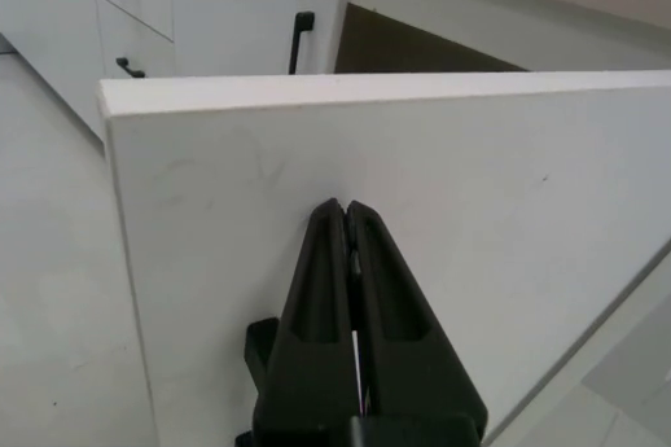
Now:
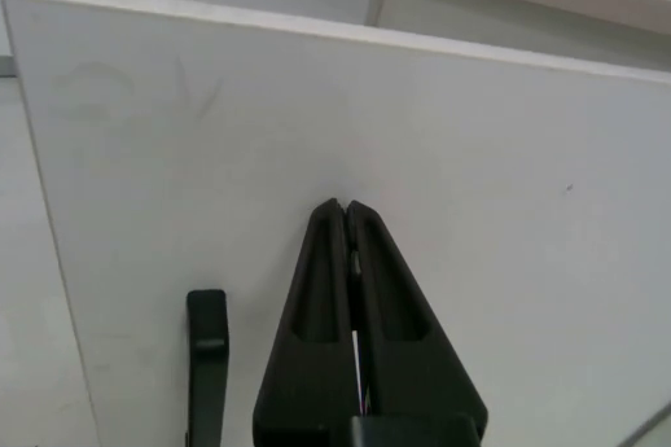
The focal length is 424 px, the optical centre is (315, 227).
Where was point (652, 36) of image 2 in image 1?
[580, 14]
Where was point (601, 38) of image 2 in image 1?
[541, 14]
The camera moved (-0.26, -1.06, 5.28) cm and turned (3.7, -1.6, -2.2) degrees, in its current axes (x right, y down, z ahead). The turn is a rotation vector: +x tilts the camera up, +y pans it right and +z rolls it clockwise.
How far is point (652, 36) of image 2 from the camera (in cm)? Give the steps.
Match in image 1: (580, 14)
Lens distortion: small
Without the rotation = (580, 14) rotated by (-3.7, 1.6, 2.2) degrees = (596, 54)
Shift in x = 596 − 652 = -56 px
Pixels from centre = 596 − 315 = 281 px
Depth = (focal length × move right − pixels from centre × move ahead) ÷ shift = (424 × (-0.26) − 281 × 5.28) ÷ (-56) = (-110.24 − 1483.68) ÷ (-56) = -1593.92 ÷ (-56) = 28.5 cm
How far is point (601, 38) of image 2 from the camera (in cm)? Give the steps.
Match in image 1: (541, 14)
Lens distortion: small
Without the rotation = (541, 14) rotated by (-3.7, 1.6, 2.2) degrees = (557, 53)
Shift in x = 557 − 601 = -44 px
Pixels from centre = 557 − 315 = 242 px
Depth = (focal length × move right − pixels from centre × move ahead) ÷ shift = (424 × (-0.26) − 242 × 5.28) ÷ (-44) = (-110.24 − 1277.76) ÷ (-44) = -1388 ÷ (-44) = 31.5 cm
